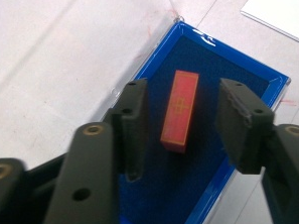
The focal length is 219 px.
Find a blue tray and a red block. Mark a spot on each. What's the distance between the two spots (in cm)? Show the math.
Blue tray: pixel (250, 72), depth ~ 13.9 cm
Red block: pixel (181, 111), depth ~ 10.3 cm
Gap across the image ~ 5.3 cm
Depth gap = 13.9 - 10.3 = 3.6 cm
Straight-line distance = sqrt(gap across the image**2 + depth gap**2) = sqrt(5.3**2 + 3.6**2) = 6.4 cm
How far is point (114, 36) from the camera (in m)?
0.170
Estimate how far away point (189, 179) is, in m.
0.126
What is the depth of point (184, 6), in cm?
17.2
